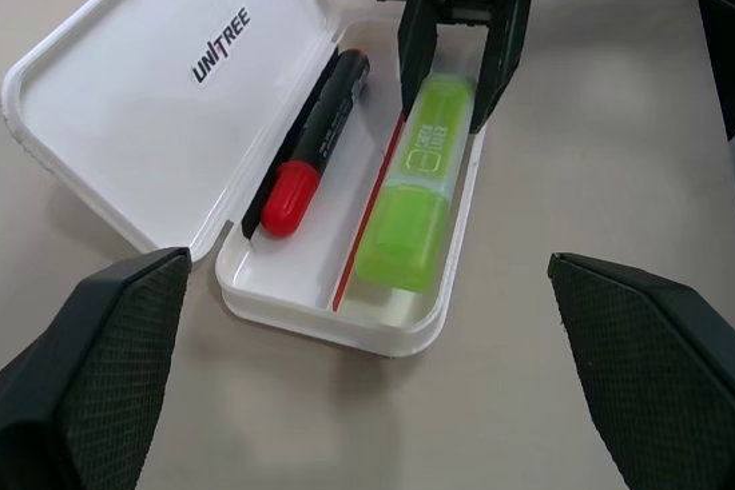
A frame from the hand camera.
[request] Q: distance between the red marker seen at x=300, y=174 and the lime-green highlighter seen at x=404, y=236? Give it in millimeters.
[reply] 61
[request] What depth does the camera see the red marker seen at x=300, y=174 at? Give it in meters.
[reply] 0.230
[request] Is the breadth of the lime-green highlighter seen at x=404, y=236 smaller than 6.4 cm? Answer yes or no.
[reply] yes
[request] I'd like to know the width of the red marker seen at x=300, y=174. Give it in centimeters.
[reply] 1.6
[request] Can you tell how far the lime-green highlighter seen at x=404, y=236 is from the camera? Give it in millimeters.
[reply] 193
